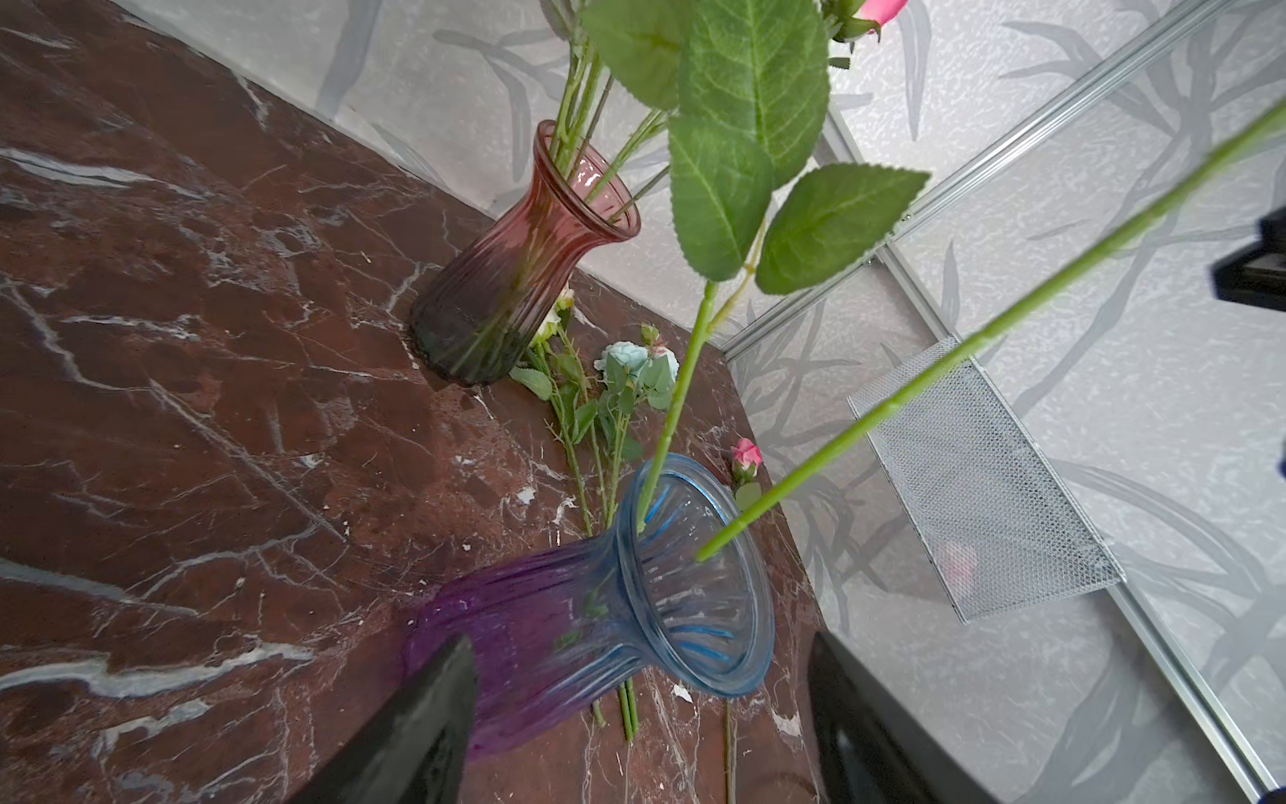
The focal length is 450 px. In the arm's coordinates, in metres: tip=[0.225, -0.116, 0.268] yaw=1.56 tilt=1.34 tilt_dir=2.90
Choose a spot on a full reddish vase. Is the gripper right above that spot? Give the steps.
Full reddish vase: at (518, 256)
Spot straight below the gripper: (260, 792)
Error right in the picture: about -0.011 m (as if seen from straight overhead; perspective puts the point's pixel right of the landing spot)
Error up in the picture: about 0.298 m
Picture right, in the arm's axes = (cos(yaw), sin(yaw)) = (cos(1.56), sin(1.56)) = (0.011, 1.000)
Picture up, in the arm's axes = (-sin(yaw), cos(yaw)) = (-1.000, 0.011)
Move = error right * picture right + error up * picture up = -0.011 * (0.011, 1.000) + 0.298 * (-1.000, 0.011) = (-0.298, -0.008) m
Target = tip + move = (0.225, -0.116) + (-0.298, -0.008) = (-0.073, -0.124) m
Distance to move = sqrt((-0.298)^2 + (-0.008)^2) = 0.298 m
Lined up (within 0.02 m)? 0.298 >= 0.02, so no
